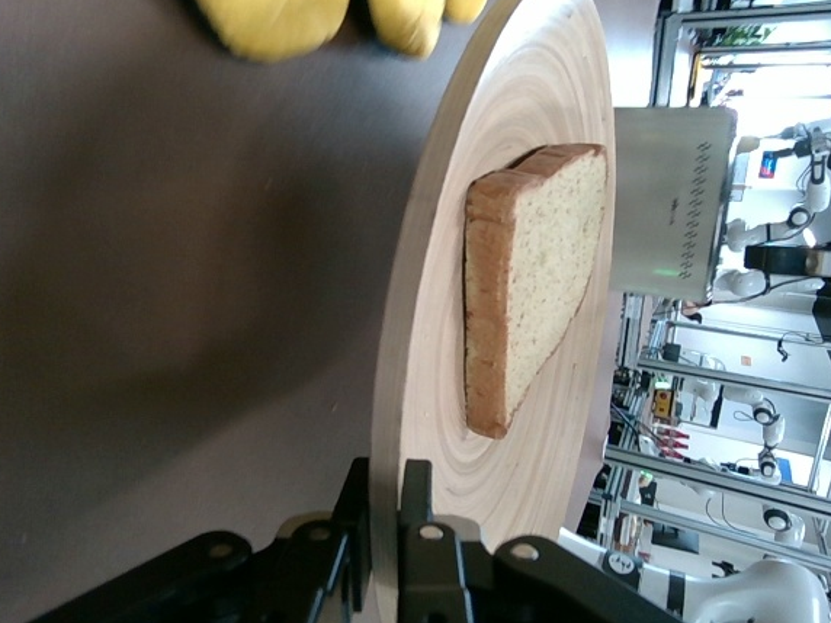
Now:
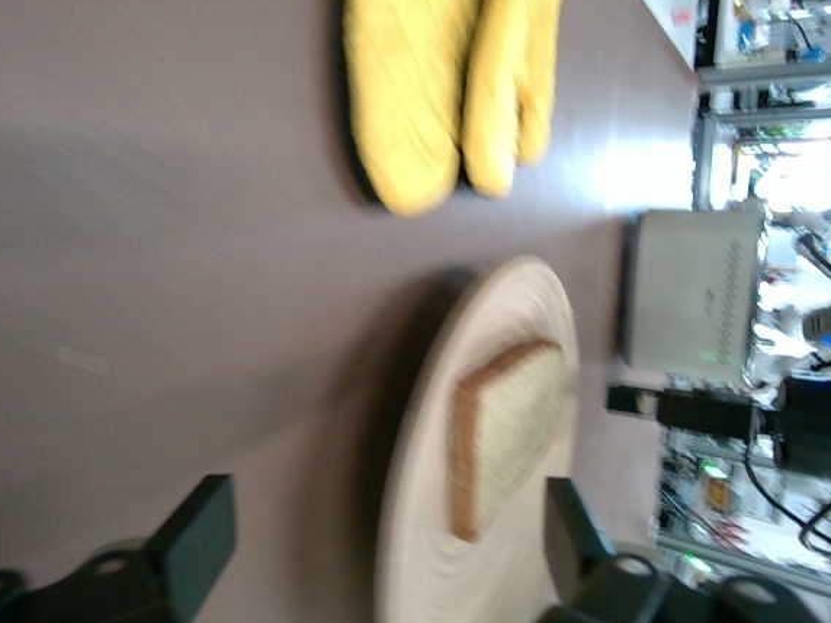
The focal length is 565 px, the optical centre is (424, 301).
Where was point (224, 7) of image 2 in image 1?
out of view
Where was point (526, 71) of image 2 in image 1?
out of view
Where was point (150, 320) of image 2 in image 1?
out of view
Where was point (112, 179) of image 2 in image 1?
out of view
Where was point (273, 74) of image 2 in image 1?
out of view
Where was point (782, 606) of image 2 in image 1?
on the gripper
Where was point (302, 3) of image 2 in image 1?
out of view
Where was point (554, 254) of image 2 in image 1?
hidden
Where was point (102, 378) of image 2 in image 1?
out of view
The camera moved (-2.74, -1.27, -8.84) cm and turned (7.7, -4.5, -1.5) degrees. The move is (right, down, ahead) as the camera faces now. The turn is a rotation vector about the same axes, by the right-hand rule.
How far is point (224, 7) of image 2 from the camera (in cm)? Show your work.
Match in image 1: out of view, so can't triangulate
Depth: about 20.3 cm
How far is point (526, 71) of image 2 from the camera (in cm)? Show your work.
Match in image 1: out of view, so can't triangulate
Depth: about 37.6 cm
